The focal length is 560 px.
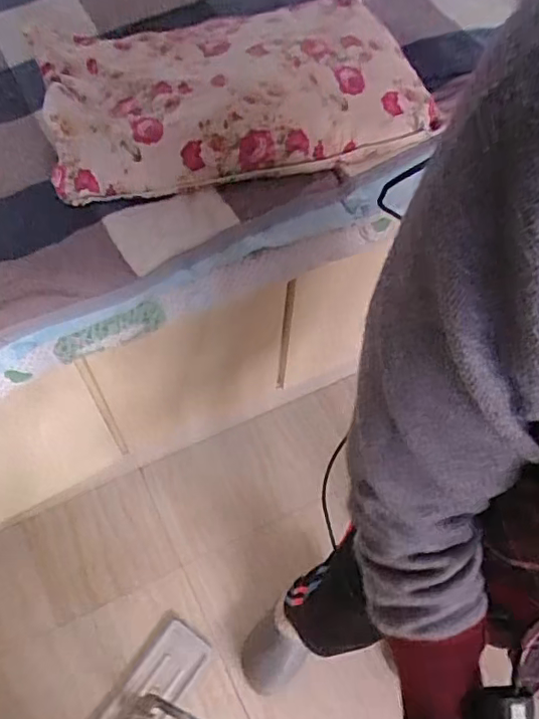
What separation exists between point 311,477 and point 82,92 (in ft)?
3.143

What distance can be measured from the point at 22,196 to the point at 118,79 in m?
0.236

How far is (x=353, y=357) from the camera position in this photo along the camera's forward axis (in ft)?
4.797

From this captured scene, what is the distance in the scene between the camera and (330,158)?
0.872m

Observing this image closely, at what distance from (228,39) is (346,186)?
29.7 cm

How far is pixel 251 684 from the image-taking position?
113.9cm

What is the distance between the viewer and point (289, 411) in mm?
1505

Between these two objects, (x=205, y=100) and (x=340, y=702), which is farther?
(x=340, y=702)

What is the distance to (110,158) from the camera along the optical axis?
2.675 feet

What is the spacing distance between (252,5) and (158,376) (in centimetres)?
72.6

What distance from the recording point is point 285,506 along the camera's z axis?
137.0cm

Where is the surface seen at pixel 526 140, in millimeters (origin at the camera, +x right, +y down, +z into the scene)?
(68, -58, 156)

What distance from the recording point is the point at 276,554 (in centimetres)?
131.6

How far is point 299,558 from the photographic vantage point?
1.308 m

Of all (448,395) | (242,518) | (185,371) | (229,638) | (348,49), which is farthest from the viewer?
(242,518)

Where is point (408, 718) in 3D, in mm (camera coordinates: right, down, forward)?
(104, 268, 405)

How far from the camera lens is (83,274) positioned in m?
0.778

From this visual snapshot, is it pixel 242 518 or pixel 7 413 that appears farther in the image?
pixel 242 518

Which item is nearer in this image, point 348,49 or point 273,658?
point 348,49

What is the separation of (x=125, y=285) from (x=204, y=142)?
233 mm

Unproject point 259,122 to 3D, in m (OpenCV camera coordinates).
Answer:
(-0.014, -0.339, 0.837)

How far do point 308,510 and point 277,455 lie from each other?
167mm

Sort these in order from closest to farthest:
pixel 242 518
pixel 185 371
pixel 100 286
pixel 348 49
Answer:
1. pixel 100 286
2. pixel 348 49
3. pixel 185 371
4. pixel 242 518
